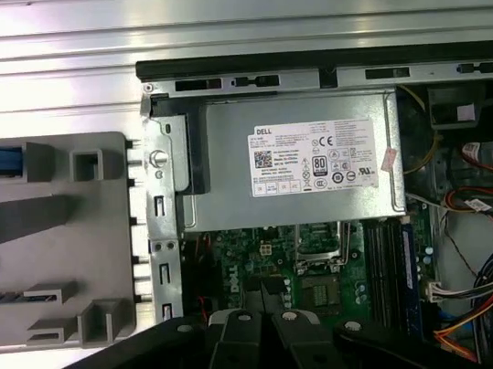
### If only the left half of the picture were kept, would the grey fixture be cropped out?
No

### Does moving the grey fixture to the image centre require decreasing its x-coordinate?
No

